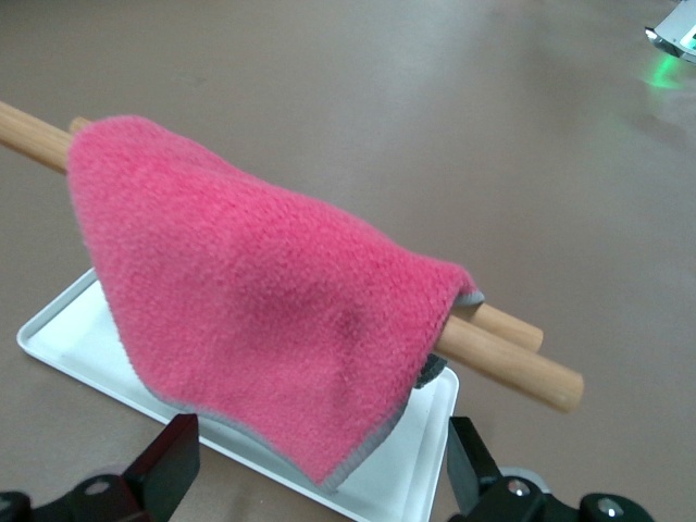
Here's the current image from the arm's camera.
What distance separates the cloth near (272,305) from the camera (metres)? Digits only.

0.138

To pick up the cloth near (272,305), how wide is it across (metres)? Digits only.

0.121

